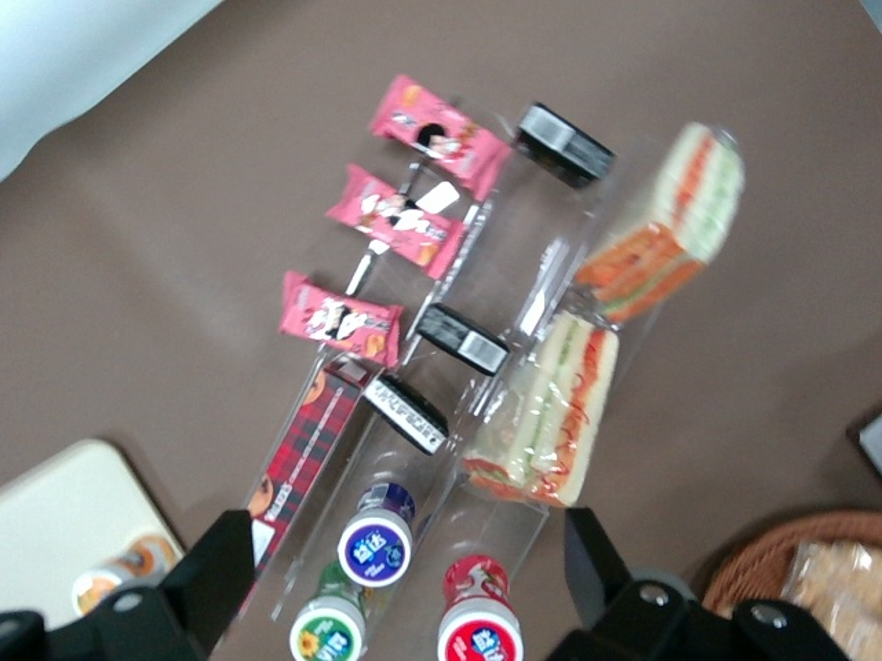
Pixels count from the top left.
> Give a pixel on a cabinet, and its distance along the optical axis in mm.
I can't tell, because I don't see any cabinet.
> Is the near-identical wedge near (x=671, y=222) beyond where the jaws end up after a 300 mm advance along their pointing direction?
Nope
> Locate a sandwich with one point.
(x=546, y=416)
